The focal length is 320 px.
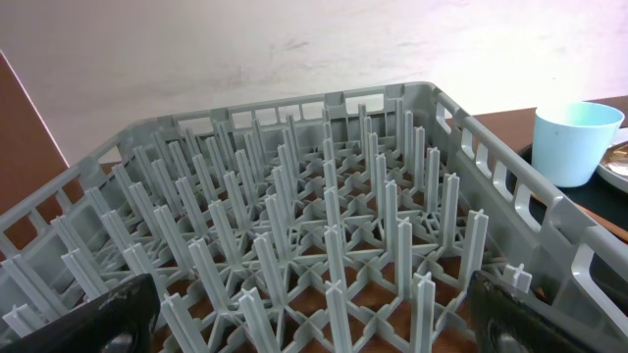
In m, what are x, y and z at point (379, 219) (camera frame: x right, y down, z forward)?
(0.072, 0.046, 0.356)

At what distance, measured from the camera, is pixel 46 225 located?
1.115ft

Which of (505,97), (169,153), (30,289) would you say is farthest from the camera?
(505,97)

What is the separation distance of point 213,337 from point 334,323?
114mm

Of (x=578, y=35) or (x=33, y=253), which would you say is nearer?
(x=33, y=253)

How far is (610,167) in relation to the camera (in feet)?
1.205

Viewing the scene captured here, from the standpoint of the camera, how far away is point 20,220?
327mm

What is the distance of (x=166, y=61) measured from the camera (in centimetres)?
56.6

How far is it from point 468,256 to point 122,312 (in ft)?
0.774

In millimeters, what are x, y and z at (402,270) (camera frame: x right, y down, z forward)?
(70, 74, 252)

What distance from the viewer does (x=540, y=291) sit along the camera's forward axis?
249 mm

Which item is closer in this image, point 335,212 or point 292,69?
point 335,212

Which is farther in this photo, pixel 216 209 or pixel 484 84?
pixel 484 84

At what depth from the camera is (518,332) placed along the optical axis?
0.238ft

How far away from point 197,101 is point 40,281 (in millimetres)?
391

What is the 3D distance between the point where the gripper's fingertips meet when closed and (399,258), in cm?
16.5

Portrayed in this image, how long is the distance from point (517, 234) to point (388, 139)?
292mm

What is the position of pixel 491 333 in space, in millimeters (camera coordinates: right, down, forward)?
(47, 41, 84)

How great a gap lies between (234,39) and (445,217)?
0.456 m

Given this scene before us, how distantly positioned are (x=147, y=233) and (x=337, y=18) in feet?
1.436

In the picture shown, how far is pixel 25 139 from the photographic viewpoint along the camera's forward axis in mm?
588

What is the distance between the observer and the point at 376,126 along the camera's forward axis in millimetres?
528

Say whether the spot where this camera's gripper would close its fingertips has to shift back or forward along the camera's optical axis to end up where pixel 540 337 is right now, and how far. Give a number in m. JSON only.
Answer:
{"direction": "back", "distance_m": 0.030}

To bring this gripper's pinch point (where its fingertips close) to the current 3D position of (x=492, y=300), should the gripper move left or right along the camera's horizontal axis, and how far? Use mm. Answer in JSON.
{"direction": "right", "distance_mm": 47}

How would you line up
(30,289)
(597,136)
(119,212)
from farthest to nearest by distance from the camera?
(119,212) → (597,136) → (30,289)

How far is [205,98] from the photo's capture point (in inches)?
23.58

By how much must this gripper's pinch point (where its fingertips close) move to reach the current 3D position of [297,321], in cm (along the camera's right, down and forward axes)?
(-1.3, 8.5, 16.7)
